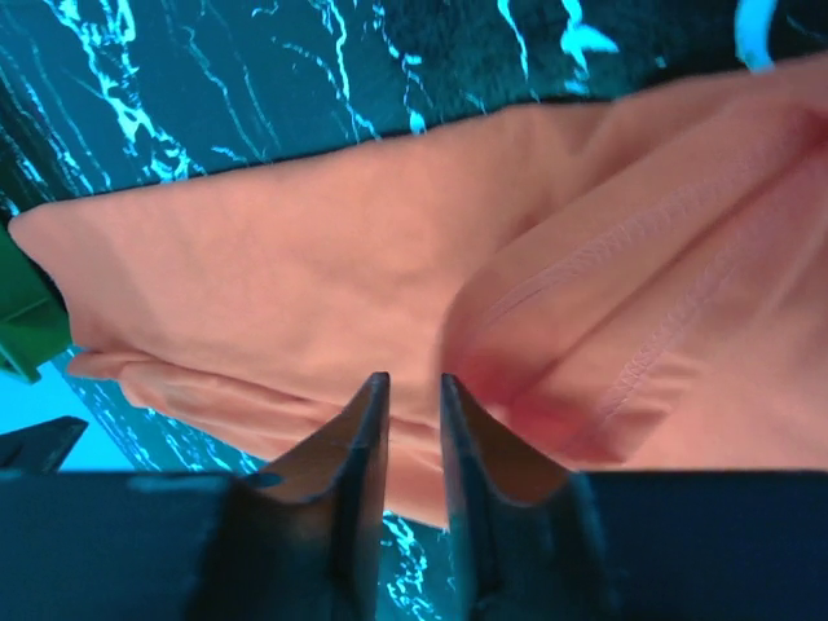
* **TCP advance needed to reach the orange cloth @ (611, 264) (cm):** 1.4
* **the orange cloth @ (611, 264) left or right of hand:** right
